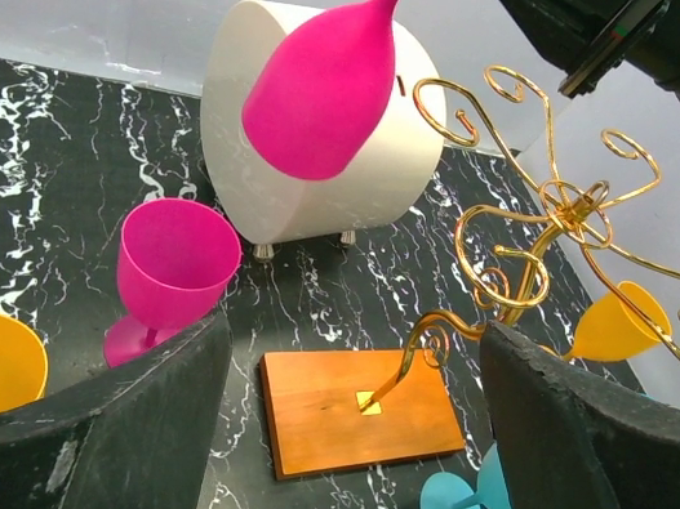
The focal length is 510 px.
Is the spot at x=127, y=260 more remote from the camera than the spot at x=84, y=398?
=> Yes.
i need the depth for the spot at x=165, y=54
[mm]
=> 695 millimeters.
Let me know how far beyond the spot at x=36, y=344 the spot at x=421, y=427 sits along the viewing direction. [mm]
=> 245 millimeters.
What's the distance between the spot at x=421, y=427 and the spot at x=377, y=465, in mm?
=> 63 millimeters.
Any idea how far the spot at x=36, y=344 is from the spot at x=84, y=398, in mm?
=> 234 millimeters.
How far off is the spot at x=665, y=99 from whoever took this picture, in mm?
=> 809 millimeters.
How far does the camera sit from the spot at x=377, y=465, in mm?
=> 502 millimeters.
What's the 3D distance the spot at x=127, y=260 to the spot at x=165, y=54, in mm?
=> 458 millimeters.
